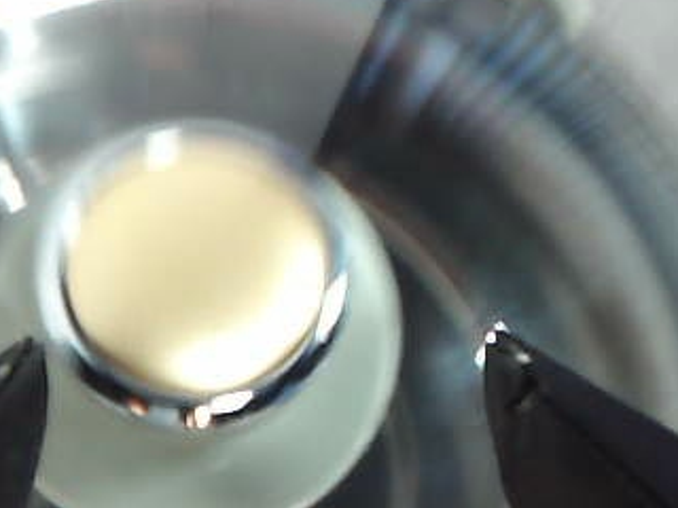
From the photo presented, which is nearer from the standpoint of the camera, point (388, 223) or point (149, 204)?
point (149, 204)

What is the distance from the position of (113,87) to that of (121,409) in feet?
0.430

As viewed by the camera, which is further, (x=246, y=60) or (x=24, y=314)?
(x=246, y=60)

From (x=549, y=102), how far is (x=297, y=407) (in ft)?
0.390

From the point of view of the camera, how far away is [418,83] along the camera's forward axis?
252mm

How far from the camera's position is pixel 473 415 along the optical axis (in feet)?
0.942

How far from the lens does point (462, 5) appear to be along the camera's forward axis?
24.3 centimetres

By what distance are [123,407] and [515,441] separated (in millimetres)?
54

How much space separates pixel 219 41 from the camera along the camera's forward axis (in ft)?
0.811

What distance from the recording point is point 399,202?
11.23 inches

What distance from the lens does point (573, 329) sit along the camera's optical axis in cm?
24.8

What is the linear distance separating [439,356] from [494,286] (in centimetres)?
3.4

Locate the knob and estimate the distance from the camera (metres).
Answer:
(198, 297), 0.141 metres

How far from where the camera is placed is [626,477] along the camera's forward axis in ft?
0.317

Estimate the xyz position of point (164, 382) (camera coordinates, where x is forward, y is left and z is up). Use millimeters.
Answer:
(137, 25, -18)

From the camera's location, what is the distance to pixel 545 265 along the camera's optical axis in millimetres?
253

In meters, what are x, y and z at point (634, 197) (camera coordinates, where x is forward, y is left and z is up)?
(0.235, -0.070, 0.014)

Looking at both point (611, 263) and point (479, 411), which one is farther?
point (479, 411)
